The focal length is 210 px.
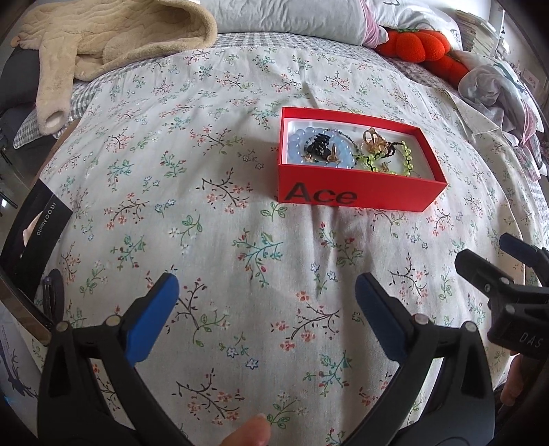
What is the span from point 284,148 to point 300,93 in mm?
222

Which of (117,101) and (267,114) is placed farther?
(117,101)

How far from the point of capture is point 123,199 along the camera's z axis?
0.677 ft

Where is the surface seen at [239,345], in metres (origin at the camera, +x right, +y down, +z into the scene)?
(-0.020, 0.103, 0.144)

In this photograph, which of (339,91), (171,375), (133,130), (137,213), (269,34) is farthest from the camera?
(269,34)

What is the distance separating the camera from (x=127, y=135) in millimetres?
266

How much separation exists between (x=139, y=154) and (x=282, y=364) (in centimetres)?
29.4

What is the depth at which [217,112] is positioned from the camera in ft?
0.96

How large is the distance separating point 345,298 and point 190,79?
0.48 metres

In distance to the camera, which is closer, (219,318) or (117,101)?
(219,318)

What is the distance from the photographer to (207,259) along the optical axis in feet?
0.61

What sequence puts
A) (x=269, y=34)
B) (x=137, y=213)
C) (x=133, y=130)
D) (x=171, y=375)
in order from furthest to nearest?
(x=269, y=34)
(x=133, y=130)
(x=137, y=213)
(x=171, y=375)

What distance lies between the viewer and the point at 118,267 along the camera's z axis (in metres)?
0.17

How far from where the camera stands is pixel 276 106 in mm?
303

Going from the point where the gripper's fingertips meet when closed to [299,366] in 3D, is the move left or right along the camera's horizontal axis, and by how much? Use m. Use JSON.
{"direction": "right", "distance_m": 0.028}

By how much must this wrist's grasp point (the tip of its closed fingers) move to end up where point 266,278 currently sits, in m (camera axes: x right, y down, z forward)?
(0.001, 0.019, 0.047)

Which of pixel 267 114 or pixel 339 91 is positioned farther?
pixel 339 91

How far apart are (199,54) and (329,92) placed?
0.961 ft

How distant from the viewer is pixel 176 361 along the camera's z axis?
132mm

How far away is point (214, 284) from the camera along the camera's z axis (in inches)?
6.85

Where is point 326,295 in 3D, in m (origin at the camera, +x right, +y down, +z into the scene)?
(0.054, 0.071, 0.172)

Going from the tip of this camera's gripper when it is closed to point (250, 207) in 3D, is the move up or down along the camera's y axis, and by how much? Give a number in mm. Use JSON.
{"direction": "up", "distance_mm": 43}

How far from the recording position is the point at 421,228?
0.20 meters

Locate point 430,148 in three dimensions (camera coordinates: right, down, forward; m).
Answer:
(0.191, -0.079, 0.180)

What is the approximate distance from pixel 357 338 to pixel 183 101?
43.0cm

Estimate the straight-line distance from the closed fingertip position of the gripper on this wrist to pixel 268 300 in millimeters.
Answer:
51

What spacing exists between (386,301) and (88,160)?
0.40 m
